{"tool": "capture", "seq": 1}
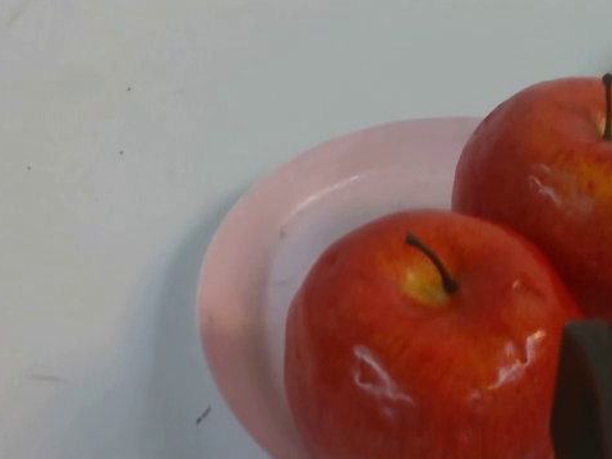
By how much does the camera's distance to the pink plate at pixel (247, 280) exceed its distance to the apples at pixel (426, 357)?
10.7 cm
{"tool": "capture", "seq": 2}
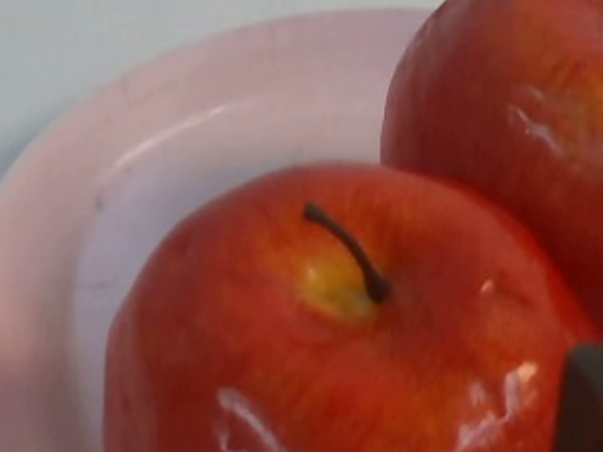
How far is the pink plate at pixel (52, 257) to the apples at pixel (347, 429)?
12.5 cm
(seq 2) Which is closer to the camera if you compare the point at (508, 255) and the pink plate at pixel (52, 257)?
the point at (508, 255)
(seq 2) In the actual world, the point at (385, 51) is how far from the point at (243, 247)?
14.5 cm
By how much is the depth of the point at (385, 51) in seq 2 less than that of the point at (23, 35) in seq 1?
11.0 cm
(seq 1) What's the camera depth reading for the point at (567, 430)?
10.6 cm
